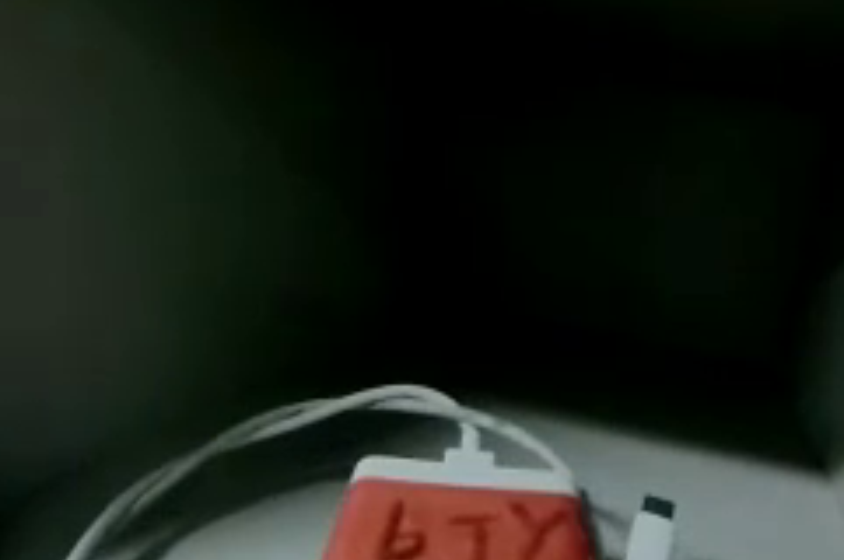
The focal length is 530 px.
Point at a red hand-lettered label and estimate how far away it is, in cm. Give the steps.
Location: (397, 537)
Opposite edges: (334, 525), (591, 558)
Span in pixels = sqrt((591 - 334)**2 + (558 - 525)**2) = 259 px
Real span ~ 5.2 cm
Distance from the camera = focal length * real span / span in pixels = 530 * 5.2 / 259 = 10.6 cm
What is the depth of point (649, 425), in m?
0.273
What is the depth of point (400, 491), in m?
0.109
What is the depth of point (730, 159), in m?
0.350
